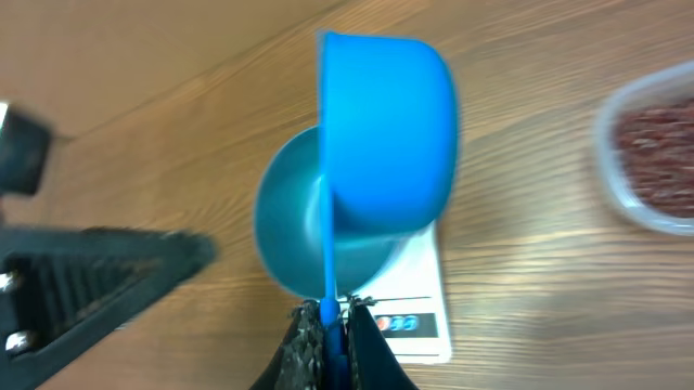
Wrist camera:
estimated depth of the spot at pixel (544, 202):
33 cm.
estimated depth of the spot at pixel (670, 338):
27 cm.
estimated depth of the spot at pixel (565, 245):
32 cm.
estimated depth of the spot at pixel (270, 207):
38 cm.
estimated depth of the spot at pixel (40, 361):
12 cm.
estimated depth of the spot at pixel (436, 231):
37 cm.
